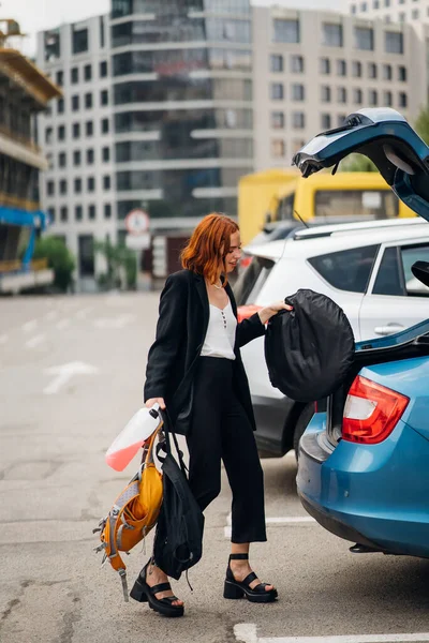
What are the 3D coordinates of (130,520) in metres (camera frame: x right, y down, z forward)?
(-0.34, 0.81, 4.67)

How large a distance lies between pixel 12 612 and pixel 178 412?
1.13m

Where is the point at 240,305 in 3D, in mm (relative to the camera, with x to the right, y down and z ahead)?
(174, -103, 7578)

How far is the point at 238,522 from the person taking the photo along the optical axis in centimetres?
500

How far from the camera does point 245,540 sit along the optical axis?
16.4 feet

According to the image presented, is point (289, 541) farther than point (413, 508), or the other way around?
point (289, 541)

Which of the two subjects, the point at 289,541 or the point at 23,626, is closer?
the point at 23,626

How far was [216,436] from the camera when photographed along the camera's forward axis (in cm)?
489

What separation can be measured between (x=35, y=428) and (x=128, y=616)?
250 inches

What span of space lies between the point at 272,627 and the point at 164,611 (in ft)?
1.61

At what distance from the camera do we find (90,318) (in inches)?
1193

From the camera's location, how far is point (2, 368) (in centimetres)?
1727

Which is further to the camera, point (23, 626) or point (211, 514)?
point (211, 514)

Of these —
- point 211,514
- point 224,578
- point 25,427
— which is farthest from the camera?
point 25,427

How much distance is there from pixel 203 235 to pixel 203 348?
1.60 feet

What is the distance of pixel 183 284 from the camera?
489cm

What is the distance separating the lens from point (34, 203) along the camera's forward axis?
77.3 meters

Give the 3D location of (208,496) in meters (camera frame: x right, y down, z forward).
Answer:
(-0.03, 0.75, 4.91)

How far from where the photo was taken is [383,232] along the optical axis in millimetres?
7332

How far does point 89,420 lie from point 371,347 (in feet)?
23.1

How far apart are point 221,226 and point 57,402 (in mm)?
8593

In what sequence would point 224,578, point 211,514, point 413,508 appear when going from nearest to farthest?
1. point 413,508
2. point 224,578
3. point 211,514

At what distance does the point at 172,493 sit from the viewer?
473cm
